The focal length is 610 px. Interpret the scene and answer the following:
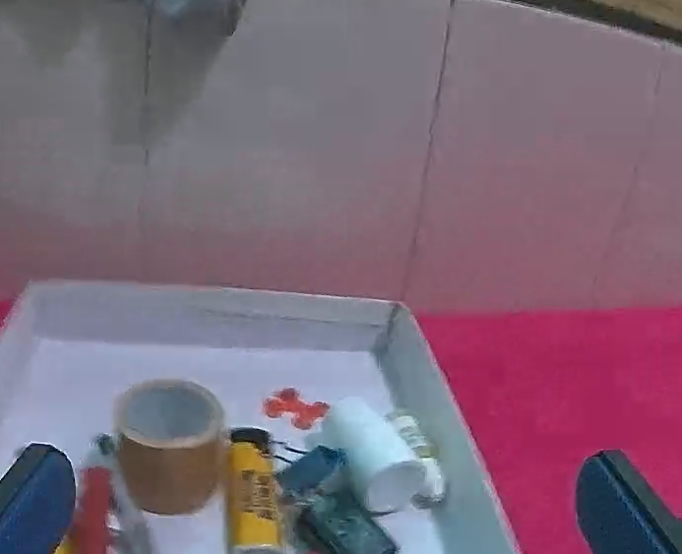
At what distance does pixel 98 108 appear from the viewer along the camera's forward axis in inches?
14.11

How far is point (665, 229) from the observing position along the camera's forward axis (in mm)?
508

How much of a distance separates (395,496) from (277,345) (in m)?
0.15

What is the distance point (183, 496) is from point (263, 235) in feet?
0.68

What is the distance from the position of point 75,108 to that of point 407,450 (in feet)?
0.95

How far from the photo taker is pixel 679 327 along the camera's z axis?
1.698ft

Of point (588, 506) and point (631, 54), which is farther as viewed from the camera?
point (631, 54)

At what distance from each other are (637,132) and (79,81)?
0.43 metres

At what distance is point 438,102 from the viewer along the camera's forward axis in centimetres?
40.9

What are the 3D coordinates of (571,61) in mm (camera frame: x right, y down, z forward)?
(174, -163, 415)

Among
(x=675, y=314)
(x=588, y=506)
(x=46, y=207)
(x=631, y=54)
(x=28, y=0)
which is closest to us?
(x=588, y=506)

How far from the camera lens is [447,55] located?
1.293 ft

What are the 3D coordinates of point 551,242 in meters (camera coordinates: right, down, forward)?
(0.175, -0.029, 0.484)

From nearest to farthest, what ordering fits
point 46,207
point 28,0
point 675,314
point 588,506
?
point 588,506 < point 28,0 < point 46,207 < point 675,314

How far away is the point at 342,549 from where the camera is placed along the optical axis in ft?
0.82

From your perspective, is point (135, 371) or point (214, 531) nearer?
point (214, 531)

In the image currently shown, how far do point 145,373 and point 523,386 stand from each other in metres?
0.26

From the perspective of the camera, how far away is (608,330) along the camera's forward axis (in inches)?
19.65

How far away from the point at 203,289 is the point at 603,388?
0.30 metres

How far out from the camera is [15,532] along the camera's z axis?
0.262ft

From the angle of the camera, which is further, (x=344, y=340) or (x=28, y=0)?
(x=344, y=340)

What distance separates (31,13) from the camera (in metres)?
0.32

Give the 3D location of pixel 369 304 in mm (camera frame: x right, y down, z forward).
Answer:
(19, 18, 409)
